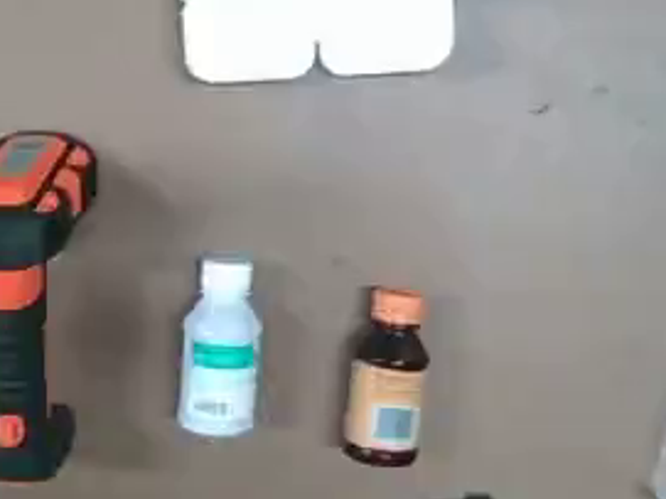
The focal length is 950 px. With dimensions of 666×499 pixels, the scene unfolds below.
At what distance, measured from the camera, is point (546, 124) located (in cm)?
56.0

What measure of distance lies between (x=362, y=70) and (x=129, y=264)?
181 millimetres

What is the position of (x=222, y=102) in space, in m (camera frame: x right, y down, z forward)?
(-0.066, -0.087, 0.556)

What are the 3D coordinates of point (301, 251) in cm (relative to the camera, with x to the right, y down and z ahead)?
(-2.0, 0.1, 57.0)

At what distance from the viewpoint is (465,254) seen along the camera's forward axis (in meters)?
0.57

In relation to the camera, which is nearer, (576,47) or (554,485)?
(576,47)

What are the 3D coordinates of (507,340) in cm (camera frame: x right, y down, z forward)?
(10.3, 5.4, 58.0)

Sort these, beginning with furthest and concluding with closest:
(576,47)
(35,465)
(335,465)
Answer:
(335,465) > (576,47) > (35,465)

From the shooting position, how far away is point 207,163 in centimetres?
56.1

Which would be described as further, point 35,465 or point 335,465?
point 335,465

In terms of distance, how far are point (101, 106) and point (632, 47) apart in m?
0.31

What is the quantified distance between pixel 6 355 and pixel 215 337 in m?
0.12

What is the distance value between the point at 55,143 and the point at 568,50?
0.30 meters

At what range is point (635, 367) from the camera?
1.913 feet

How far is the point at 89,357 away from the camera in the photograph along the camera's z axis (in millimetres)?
579

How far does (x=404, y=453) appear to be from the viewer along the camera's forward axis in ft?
1.80

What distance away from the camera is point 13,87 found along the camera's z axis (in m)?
0.55

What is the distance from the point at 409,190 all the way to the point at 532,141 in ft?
0.25

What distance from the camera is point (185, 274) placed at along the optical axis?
0.57 metres

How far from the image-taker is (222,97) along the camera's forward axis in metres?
0.56

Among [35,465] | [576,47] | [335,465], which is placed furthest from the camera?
[335,465]

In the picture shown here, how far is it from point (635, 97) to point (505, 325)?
0.500 ft
